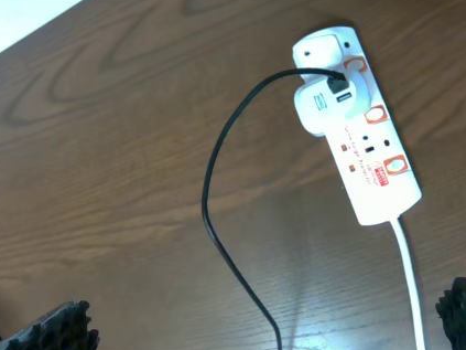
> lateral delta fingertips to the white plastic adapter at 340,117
For the white plastic adapter at 340,117: 0.080 metres to the right.
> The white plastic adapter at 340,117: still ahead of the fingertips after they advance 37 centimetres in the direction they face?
No.
